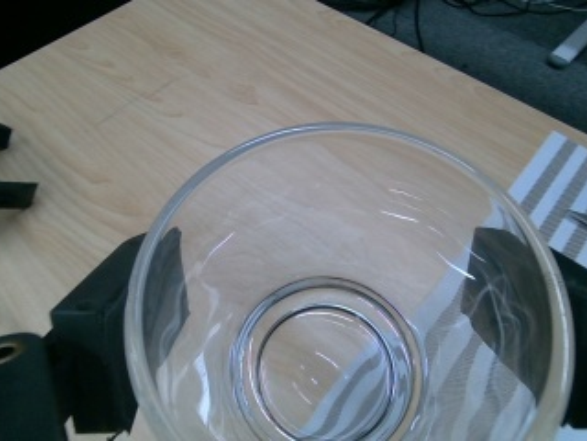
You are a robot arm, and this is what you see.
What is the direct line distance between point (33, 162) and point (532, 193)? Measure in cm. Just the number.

45.6

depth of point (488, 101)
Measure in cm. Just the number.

40.9

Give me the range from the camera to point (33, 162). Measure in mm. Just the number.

371

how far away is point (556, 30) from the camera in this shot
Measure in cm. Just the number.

153.2

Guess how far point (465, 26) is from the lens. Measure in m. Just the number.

1.547

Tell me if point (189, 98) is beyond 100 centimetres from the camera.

No.

